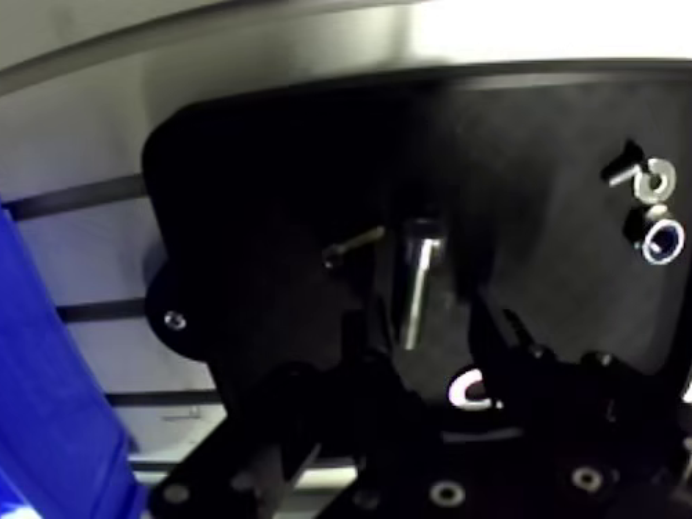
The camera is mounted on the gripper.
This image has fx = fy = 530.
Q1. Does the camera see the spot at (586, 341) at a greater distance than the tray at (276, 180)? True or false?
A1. true

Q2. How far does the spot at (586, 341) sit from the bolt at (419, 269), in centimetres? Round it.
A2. Roughly 9 centimetres in a straight line.

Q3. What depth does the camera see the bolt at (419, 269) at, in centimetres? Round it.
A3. It's about 17 centimetres away.

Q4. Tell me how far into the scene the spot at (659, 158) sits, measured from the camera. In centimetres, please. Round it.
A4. I'd say 16 centimetres.

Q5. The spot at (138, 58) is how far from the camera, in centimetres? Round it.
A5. About 15 centimetres from the camera.

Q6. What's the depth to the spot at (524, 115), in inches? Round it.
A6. It's about 6 inches away.

